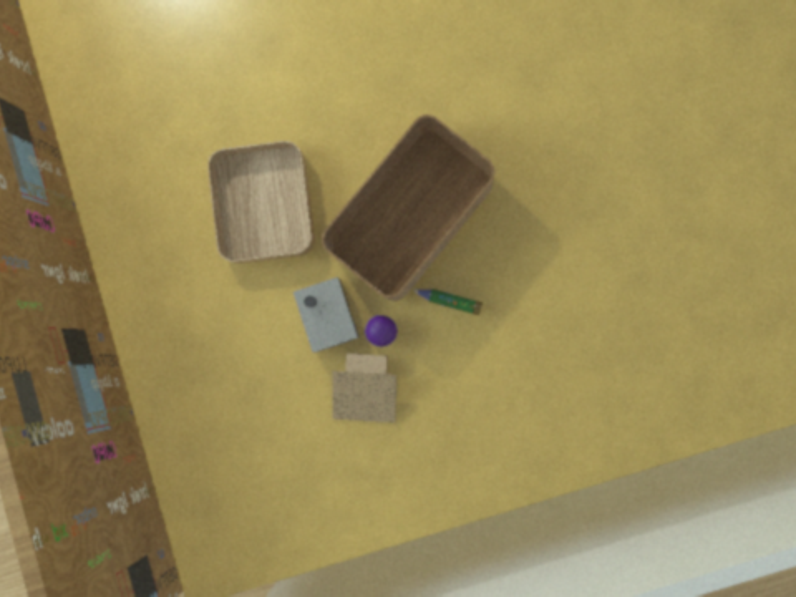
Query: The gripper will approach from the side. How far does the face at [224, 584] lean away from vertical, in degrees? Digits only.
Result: 90
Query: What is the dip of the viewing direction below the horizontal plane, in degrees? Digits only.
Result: 85
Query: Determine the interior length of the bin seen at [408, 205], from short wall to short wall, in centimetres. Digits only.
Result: 21
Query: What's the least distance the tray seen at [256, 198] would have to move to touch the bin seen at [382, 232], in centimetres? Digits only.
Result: 2
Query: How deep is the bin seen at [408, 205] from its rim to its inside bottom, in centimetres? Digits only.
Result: 8
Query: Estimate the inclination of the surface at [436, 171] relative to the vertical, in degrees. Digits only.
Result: 90
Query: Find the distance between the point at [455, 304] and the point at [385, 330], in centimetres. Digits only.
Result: 10
